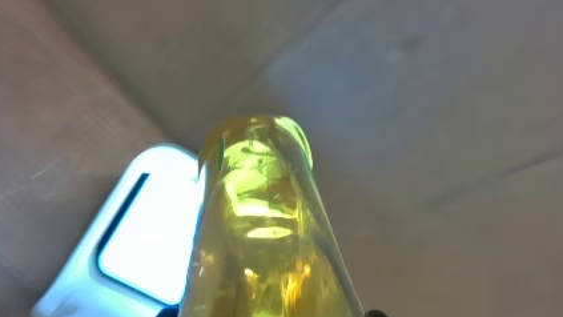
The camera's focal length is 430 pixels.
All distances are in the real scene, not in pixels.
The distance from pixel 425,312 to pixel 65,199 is 12in.
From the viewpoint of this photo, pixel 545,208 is 10in away.
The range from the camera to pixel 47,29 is 15in.
